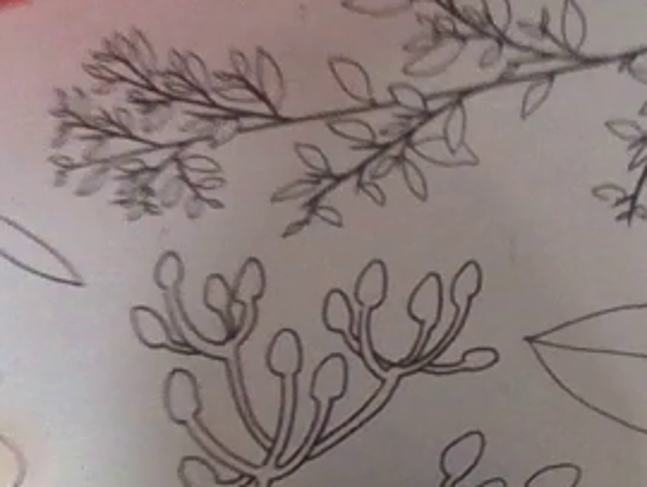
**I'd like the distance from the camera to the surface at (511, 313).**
0.093 m

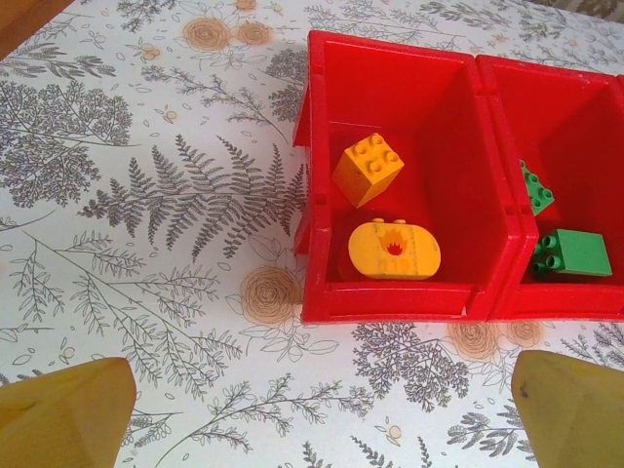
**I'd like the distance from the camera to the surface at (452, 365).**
0.259 m

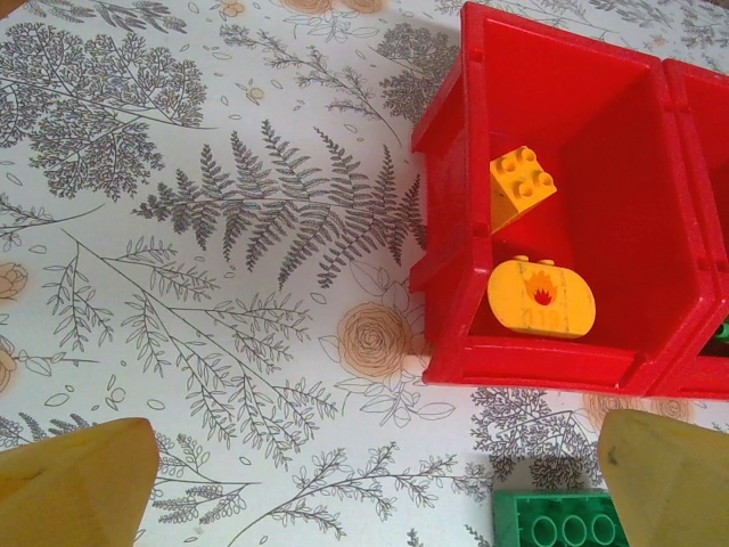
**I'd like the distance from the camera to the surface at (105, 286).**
0.209 m

